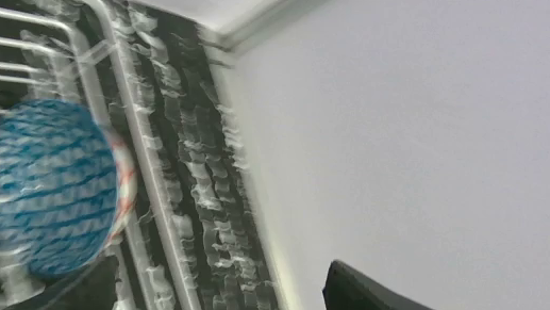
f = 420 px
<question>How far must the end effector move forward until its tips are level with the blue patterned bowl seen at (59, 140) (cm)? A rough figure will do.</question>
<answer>14 cm.</answer>
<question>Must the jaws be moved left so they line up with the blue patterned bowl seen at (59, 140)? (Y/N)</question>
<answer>Y.</answer>
